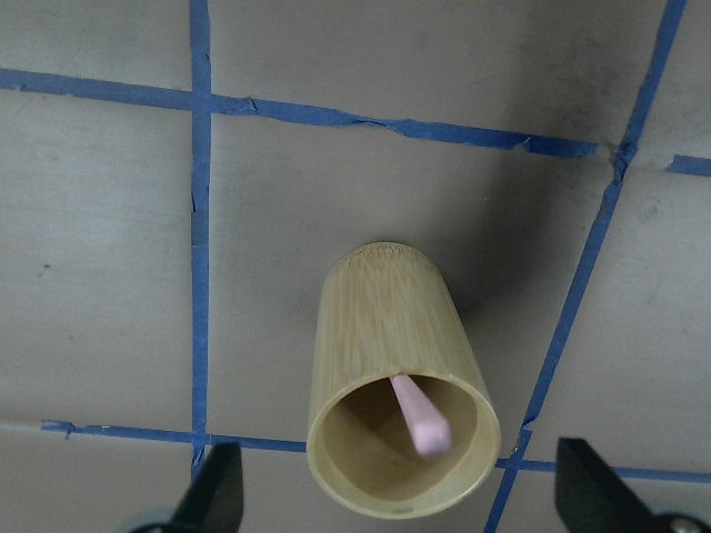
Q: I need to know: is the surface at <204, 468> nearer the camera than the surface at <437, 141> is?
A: yes
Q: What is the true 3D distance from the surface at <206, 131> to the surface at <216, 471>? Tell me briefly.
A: Estimated: 8.0 in.
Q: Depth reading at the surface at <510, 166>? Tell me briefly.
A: Somewhere near 11.4 in.
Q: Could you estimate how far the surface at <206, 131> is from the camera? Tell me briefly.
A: Approximately 11.0 in.
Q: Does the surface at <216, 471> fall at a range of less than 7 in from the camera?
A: yes
